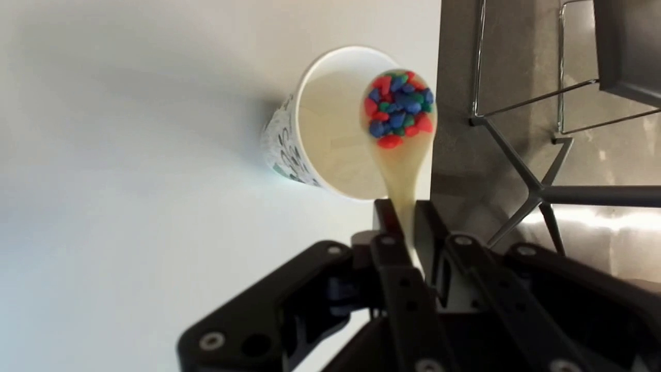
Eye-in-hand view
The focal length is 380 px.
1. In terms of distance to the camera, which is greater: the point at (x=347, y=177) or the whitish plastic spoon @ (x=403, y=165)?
the point at (x=347, y=177)
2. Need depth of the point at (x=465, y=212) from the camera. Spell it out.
four feet
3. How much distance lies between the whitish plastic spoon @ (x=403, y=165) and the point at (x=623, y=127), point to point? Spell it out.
seven feet
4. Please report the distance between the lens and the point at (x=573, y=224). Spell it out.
five feet
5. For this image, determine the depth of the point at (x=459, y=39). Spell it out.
four feet
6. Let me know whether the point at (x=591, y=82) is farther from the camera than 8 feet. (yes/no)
no
